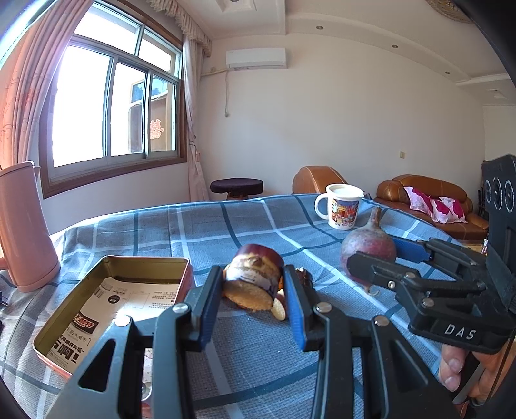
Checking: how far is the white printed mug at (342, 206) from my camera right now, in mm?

The white printed mug at (342, 206) sits about 435mm away.

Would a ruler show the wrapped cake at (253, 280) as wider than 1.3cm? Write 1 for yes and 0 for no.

1

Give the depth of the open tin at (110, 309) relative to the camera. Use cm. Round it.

19cm or so.

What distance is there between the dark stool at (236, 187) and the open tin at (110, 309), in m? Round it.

About 1.93m.

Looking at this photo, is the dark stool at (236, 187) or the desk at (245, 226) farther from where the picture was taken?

The dark stool is deeper.

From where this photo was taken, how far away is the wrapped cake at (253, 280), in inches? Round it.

About 4in.

